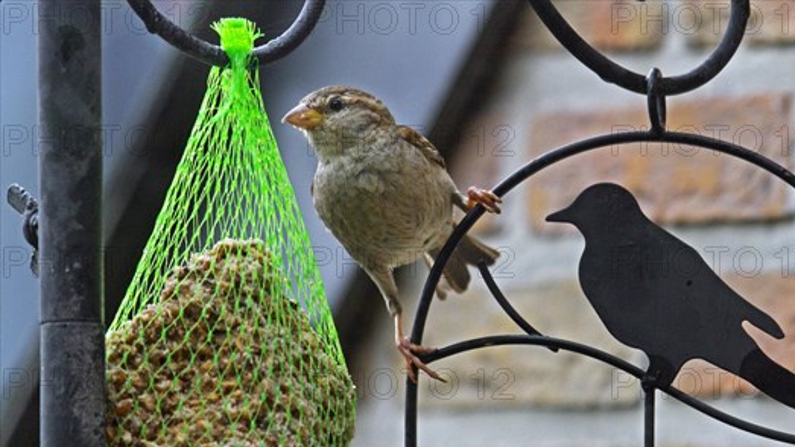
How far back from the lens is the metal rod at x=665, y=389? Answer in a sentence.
The z-distance from the camera to the metal rod at x=665, y=389 is 109.6 cm.
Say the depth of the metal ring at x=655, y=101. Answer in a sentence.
The range from the camera to the metal ring at x=655, y=101 is 106.9 cm.
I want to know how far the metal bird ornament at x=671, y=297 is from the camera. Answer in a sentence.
By my estimate, the metal bird ornament at x=671, y=297 is 110.6 cm from the camera.
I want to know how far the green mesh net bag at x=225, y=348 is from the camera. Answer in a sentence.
The distance between the camera and the green mesh net bag at x=225, y=348 comes out to 113.8 cm.
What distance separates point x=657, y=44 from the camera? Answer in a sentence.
The range from the camera to point x=657, y=44 is 140.0 cm.
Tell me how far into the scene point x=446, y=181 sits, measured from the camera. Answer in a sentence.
From where the picture was taken, point x=446, y=181 is about 138.2 cm away.
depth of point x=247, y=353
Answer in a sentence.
From where the picture was taken, point x=247, y=353 is about 113.4 cm away.
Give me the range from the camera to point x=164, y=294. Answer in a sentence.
Measured from the camera, point x=164, y=294 is 115.3 cm away.
